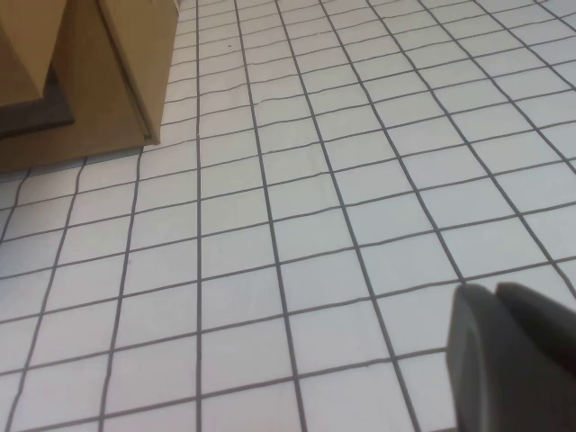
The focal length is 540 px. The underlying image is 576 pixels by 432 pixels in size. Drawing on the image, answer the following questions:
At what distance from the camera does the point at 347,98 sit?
0.45 m

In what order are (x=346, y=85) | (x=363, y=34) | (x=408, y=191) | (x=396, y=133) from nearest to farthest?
(x=408, y=191)
(x=396, y=133)
(x=346, y=85)
(x=363, y=34)

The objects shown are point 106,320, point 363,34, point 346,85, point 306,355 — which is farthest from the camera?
point 363,34

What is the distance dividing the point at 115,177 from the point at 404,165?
0.711ft

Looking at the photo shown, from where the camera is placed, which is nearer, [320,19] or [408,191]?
[408,191]

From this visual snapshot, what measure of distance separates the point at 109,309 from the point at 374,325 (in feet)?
0.50

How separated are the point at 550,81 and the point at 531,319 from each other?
39.2 centimetres

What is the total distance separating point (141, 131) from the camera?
435 mm

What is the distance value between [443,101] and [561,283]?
195 millimetres

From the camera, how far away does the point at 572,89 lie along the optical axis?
407mm

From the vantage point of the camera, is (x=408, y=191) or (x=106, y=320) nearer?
(x=106, y=320)

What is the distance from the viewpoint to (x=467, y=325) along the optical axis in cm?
9.6

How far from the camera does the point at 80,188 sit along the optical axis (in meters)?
0.42

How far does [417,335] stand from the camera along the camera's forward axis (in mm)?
267

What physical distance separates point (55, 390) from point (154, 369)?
0.169 feet

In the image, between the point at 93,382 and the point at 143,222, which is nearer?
the point at 93,382

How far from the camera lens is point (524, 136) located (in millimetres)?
373

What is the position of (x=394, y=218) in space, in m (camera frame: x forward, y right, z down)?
(0.333, 0.070, -0.002)

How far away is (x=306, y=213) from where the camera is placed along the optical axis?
13.81 inches

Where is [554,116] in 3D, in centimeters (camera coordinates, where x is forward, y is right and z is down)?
(38.5, 19.2, -7.4)

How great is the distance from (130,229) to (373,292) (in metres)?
0.17

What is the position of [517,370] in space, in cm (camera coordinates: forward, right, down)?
(6.1, 2.6, 1.7)

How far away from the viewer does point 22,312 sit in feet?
1.07
